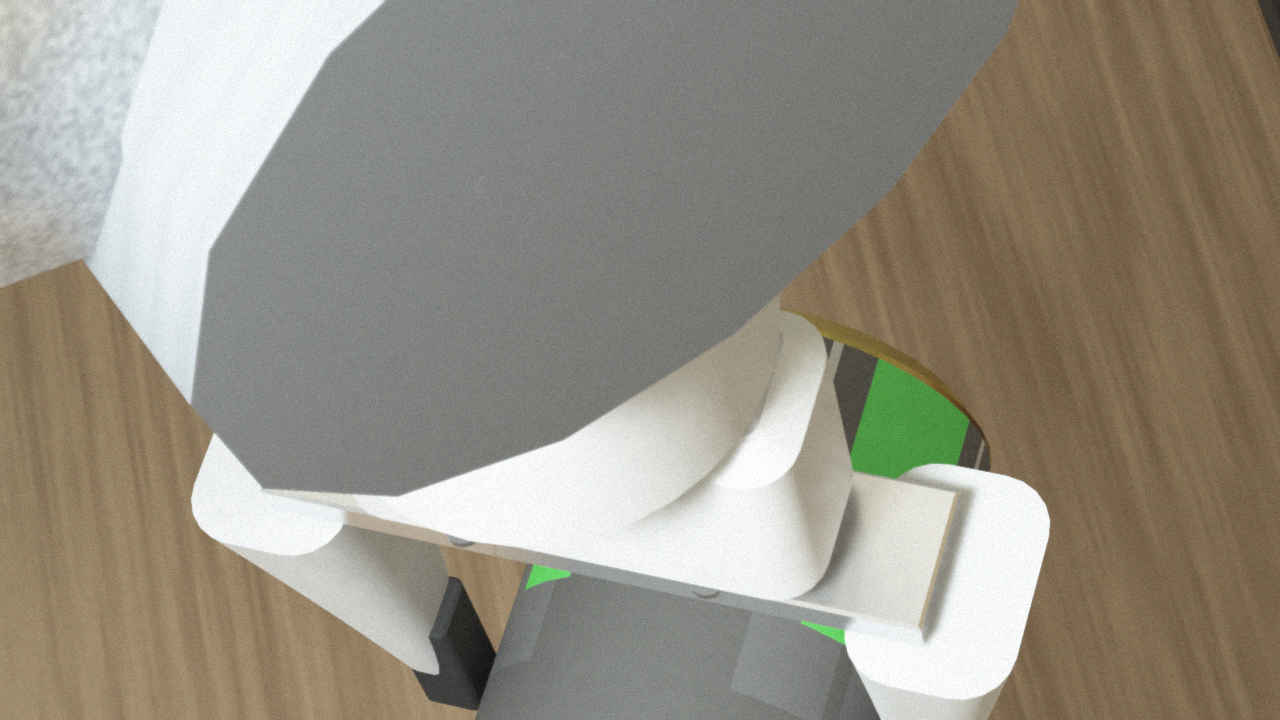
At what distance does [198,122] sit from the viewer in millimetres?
271

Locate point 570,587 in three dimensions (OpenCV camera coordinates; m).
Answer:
(-0.010, 0.034, 0.517)

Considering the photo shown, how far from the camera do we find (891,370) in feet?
1.73

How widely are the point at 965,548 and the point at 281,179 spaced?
0.20 m

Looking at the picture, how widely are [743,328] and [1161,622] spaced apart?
1.655ft

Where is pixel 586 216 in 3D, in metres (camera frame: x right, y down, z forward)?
(-0.005, -0.013, 0.305)

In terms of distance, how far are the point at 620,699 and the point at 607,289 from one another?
0.629ft

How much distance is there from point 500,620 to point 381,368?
0.58m

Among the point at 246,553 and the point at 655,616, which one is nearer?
the point at 246,553

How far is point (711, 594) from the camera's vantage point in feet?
1.47

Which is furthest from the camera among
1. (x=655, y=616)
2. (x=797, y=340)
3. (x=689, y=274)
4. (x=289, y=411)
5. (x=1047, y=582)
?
(x=1047, y=582)

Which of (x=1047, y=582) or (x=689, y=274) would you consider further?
(x=1047, y=582)

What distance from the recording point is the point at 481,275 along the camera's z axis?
0.30m

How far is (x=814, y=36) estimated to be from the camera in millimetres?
306

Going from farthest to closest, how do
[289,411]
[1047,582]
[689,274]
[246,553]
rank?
[1047,582]
[246,553]
[689,274]
[289,411]

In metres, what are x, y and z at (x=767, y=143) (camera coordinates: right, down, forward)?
(0.012, -0.020, 0.316)

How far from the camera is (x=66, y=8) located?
10.44 inches

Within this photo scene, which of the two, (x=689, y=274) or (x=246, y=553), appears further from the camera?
(x=246, y=553)

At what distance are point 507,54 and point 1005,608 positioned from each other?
0.617 feet

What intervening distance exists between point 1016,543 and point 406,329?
16.7 centimetres

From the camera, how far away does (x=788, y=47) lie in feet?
1.00

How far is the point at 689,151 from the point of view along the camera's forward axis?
308mm

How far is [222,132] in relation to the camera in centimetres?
26.9
